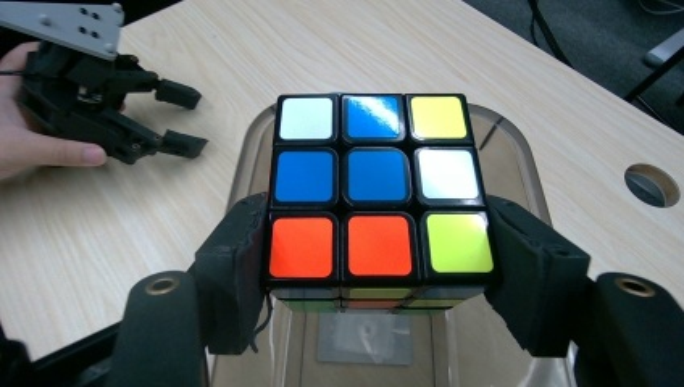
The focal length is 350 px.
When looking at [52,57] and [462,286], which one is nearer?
[462,286]

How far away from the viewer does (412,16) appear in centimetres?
46.1

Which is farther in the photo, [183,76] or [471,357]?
[183,76]

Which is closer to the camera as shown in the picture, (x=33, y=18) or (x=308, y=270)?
(x=308, y=270)

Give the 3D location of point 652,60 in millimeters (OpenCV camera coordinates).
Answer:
(1142, -487, 1280)

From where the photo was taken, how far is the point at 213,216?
320 mm

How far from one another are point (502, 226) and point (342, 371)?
0.220 meters

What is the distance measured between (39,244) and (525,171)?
386 mm

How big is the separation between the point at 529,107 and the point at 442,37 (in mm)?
141

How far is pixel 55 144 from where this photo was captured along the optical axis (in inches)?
10.51

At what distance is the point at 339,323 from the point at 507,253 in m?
0.219

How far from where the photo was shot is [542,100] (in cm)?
39.1

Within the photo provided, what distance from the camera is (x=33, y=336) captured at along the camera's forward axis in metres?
0.270

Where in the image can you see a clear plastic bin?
[518,149]

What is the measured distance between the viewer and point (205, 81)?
1.312 ft

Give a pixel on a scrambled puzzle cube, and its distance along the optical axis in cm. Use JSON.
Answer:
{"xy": [379, 194], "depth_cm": 9.0}

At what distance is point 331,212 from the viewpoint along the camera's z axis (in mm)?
88

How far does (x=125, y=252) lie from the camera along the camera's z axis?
0.303 meters

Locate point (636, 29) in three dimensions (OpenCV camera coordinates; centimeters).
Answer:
(118.6, -65.7, 140.2)
